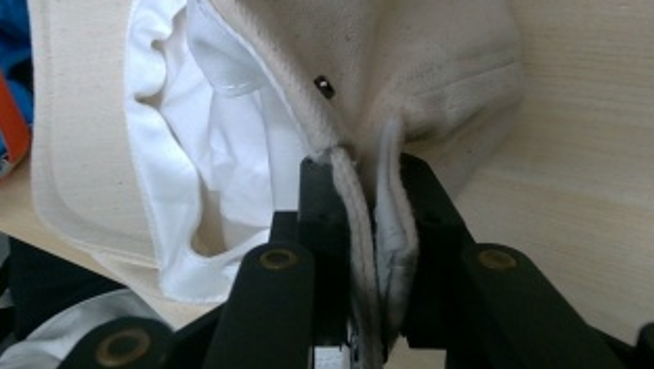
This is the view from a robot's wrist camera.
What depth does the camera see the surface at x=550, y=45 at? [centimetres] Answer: Estimated at 15.5 cm.
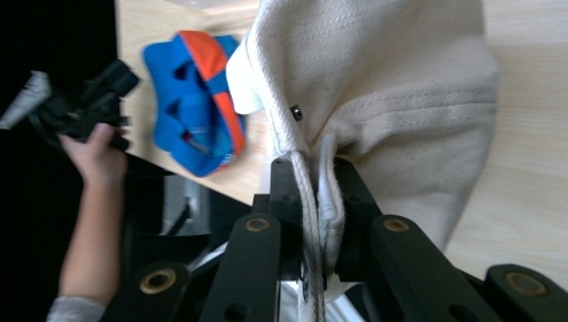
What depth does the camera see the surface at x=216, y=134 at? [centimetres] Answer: Estimated at 39.7 cm.
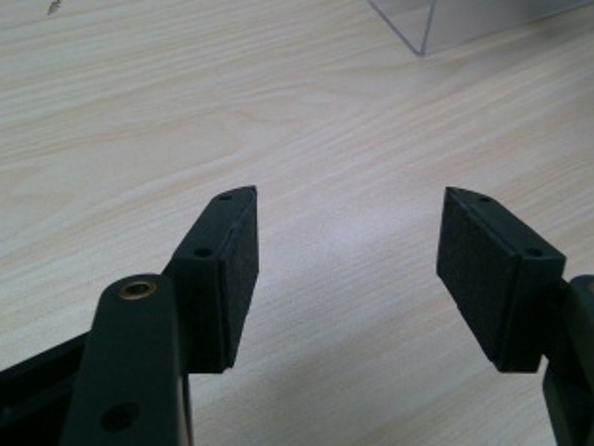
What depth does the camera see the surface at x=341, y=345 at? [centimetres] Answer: Estimated at 14.1 cm.
